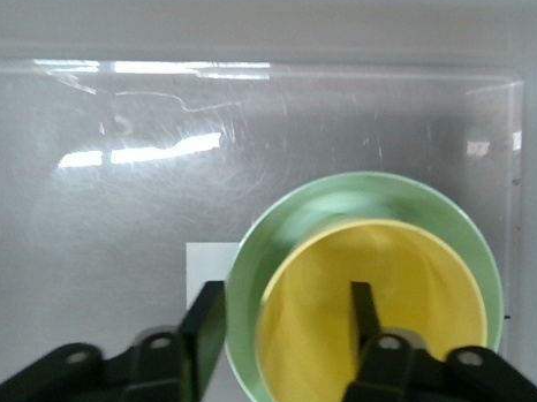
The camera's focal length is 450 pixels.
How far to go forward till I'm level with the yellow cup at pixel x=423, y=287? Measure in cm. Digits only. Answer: 2.4
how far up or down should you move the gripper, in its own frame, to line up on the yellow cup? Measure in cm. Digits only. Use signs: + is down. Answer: -0.4
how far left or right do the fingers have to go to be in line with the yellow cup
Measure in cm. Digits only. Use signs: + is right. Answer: 5.7
